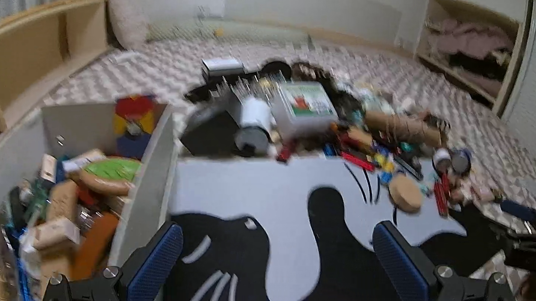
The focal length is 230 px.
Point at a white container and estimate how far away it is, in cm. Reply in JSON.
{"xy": [303, 110], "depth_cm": 39.4}
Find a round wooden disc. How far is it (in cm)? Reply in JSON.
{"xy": [404, 192], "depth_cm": 32.6}
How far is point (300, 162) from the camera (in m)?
0.396
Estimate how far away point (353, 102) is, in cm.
48.7
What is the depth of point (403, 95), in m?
0.787
